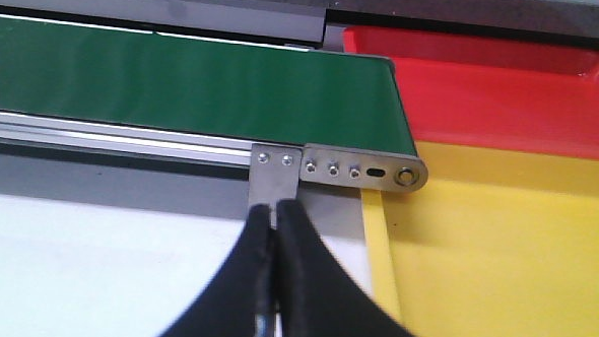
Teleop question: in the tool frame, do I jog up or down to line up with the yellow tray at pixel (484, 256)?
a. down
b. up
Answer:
a
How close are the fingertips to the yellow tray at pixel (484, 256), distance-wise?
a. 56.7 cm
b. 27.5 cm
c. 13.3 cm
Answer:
b
